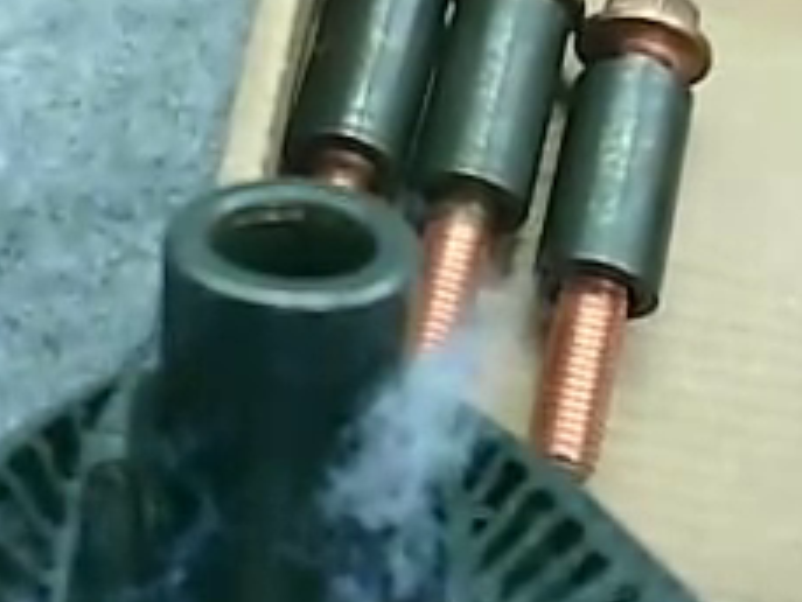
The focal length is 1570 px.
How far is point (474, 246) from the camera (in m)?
0.220
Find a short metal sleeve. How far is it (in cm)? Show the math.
Position in the image: (618, 176)
Opposite edges: (558, 169), (678, 193)
Apparent size = √((678 - 558)² + (193 - 169)²) = 122 px
Actual size ≈ 1.7 cm
Depth = focal length × actual size / apparent size = 1570 × 1.7 / 122 = 21.9 cm
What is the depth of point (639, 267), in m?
0.215
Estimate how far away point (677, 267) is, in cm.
23.4
